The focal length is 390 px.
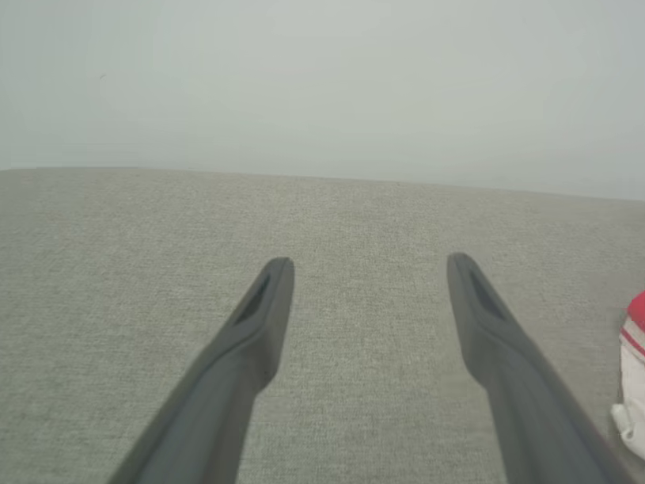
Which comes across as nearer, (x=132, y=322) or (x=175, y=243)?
(x=132, y=322)

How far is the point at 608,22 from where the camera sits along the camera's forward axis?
45.4 centimetres

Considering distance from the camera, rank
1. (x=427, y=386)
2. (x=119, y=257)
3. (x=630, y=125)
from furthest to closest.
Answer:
(x=630, y=125), (x=119, y=257), (x=427, y=386)

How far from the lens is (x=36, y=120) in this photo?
607 mm

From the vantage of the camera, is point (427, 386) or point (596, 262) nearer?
point (427, 386)

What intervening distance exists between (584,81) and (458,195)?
310mm

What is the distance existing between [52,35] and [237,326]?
629 mm

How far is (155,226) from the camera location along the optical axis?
32.8 centimetres

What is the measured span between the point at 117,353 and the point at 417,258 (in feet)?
0.645

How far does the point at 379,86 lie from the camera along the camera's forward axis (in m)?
0.531

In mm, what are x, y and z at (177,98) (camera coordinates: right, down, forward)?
(-198, -198, 569)

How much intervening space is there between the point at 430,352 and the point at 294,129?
43.8cm

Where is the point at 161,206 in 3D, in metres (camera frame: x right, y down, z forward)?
(-0.138, -0.031, 0.361)

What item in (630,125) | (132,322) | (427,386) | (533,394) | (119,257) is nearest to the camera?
(533,394)

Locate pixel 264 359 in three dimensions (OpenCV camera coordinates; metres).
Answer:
(-0.012, 0.024, 0.083)

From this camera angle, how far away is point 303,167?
607 mm

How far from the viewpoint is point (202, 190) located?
0.394m

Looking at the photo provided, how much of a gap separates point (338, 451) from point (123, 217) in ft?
0.858

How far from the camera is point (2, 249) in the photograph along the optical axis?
30.6cm

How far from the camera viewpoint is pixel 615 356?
21.1cm

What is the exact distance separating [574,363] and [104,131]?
2.138 feet

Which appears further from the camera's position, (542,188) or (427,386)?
(542,188)

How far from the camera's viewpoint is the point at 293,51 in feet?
1.701
